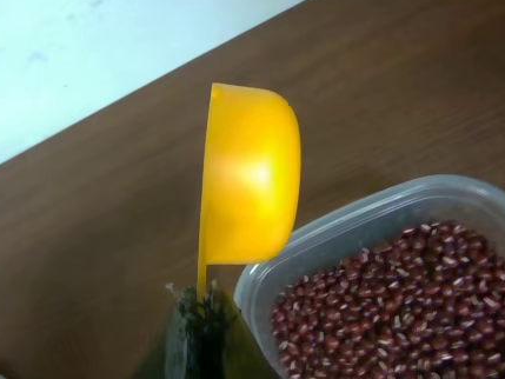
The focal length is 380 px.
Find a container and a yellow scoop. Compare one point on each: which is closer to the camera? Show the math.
Container: at (444, 197), depth ≈ 21.1 cm
Yellow scoop: at (251, 166), depth ≈ 10.8 cm
Compare the depths: 10.8 < 21.1
Answer: yellow scoop
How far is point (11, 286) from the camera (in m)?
0.39
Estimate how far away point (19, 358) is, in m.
0.34
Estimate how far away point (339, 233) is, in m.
0.23
